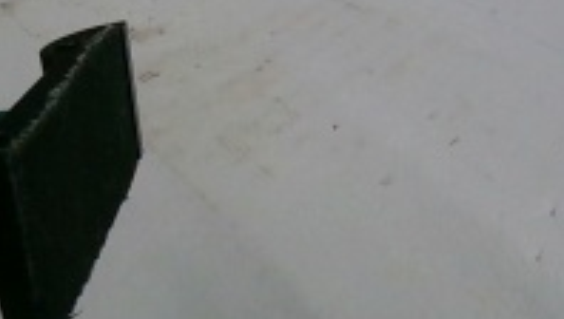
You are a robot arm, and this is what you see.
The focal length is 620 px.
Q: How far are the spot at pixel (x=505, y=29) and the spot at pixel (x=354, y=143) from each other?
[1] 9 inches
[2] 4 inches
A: 2
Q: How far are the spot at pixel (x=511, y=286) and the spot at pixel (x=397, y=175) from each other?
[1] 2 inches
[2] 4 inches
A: 1
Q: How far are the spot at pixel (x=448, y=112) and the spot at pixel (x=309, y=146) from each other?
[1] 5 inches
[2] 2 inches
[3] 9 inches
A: 2
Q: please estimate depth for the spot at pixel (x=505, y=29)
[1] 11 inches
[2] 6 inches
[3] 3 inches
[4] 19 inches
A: 1
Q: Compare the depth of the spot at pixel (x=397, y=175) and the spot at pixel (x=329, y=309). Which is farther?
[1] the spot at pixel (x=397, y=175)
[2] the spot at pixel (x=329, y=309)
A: 1
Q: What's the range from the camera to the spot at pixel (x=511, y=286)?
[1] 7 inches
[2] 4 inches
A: 1
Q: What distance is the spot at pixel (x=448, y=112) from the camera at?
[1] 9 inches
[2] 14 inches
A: 1
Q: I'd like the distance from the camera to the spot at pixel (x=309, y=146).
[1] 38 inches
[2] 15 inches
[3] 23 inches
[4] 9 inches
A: 4
